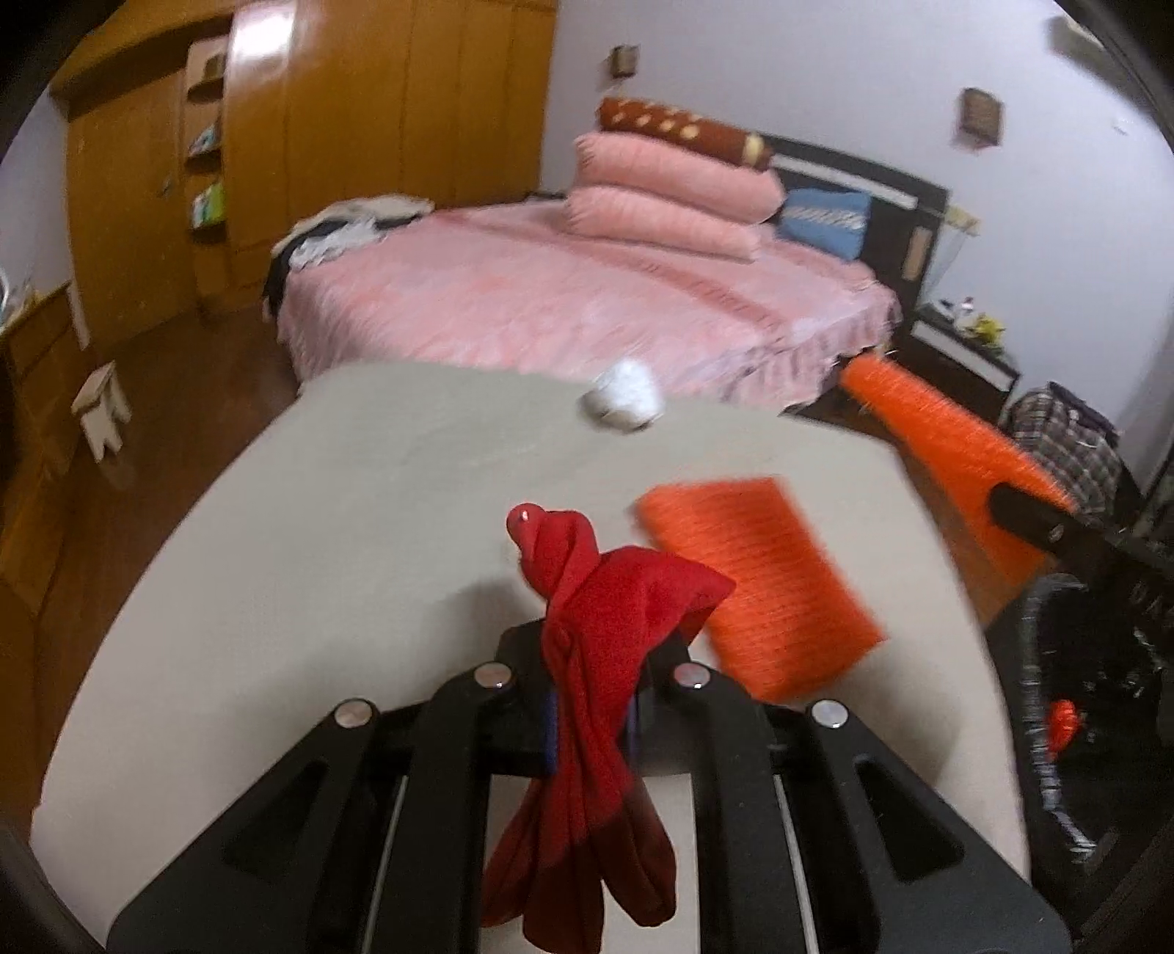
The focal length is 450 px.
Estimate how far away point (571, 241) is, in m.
1.14
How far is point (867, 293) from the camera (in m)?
1.33
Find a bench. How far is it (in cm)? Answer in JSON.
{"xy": [331, 514], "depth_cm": 25.2}
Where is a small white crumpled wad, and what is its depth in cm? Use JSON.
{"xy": [624, 397], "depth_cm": 33.0}
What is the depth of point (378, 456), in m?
0.30
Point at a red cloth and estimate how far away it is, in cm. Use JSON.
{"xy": [610, 624], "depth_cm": 8.4}
